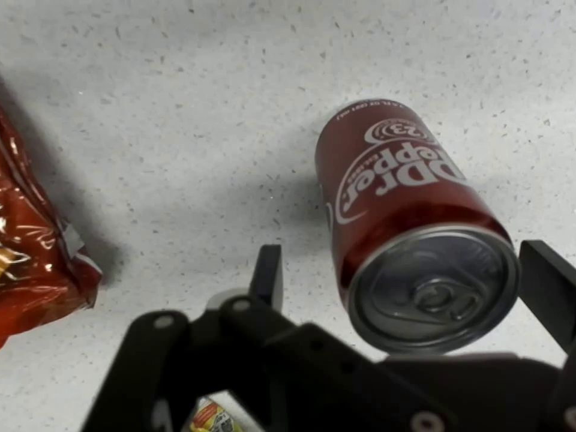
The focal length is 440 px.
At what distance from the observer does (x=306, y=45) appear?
18.9cm

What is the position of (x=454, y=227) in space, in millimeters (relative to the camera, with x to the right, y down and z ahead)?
(46, 3, 120)

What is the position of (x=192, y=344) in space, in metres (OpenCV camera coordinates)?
(-0.024, 0.032, 0.112)

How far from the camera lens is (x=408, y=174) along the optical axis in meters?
0.139

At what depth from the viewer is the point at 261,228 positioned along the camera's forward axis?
241 millimetres

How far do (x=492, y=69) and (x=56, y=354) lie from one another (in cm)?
30.0

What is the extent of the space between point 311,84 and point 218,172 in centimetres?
6.3

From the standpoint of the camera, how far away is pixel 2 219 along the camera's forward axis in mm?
193

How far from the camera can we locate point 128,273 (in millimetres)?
255

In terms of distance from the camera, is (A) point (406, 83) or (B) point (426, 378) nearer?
(B) point (426, 378)

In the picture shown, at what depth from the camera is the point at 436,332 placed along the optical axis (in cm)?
14.1

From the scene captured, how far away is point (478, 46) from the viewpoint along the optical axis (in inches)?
7.55

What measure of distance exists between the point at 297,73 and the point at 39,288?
14.9cm

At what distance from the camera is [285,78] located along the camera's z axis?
0.196m

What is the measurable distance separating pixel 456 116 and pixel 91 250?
0.664ft

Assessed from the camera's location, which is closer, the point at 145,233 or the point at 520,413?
the point at 520,413

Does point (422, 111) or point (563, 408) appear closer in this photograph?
point (563, 408)
